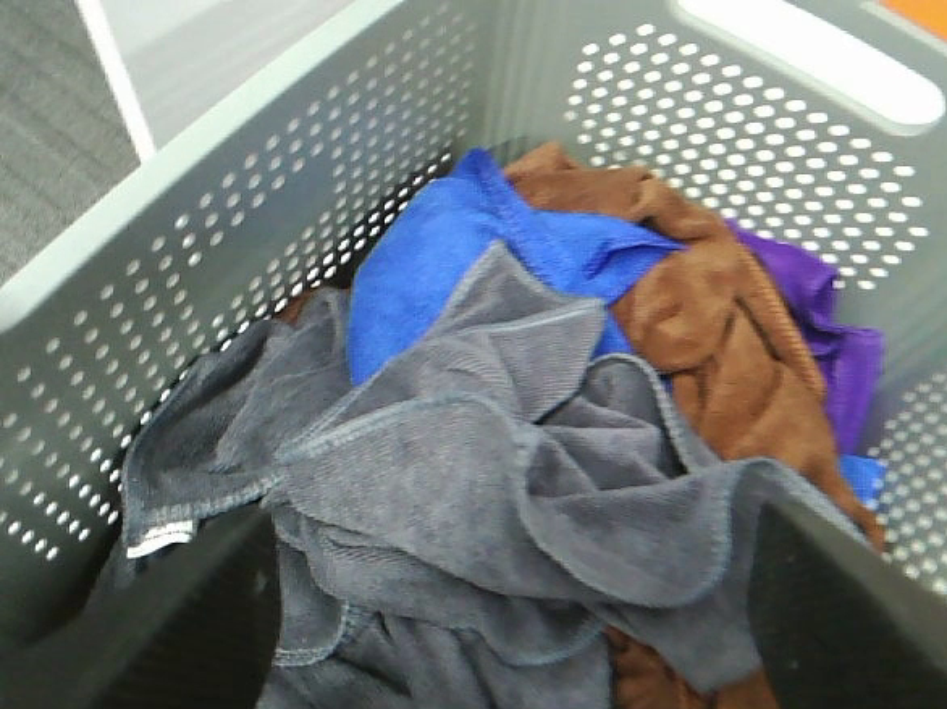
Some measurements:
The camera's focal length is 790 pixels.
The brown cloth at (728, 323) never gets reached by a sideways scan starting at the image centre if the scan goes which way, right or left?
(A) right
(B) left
B

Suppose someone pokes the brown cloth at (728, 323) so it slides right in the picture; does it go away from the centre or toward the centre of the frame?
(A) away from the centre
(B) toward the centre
A

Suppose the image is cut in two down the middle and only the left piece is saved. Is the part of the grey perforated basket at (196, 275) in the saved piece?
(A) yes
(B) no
A

